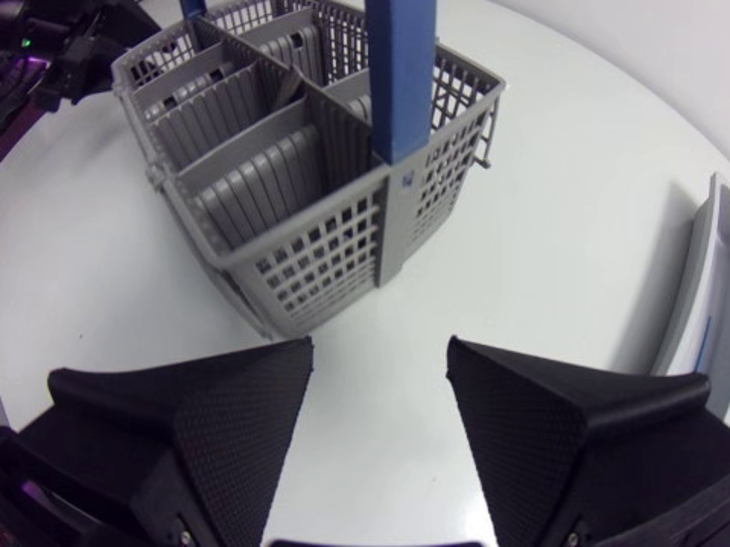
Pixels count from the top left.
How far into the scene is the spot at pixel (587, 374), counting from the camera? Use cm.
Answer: Approximately 6.2 cm
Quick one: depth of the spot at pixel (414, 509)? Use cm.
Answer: Approximately 16.4 cm
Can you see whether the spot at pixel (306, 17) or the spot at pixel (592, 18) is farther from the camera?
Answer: The spot at pixel (592, 18)
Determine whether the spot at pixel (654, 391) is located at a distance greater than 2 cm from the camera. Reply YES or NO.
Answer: YES
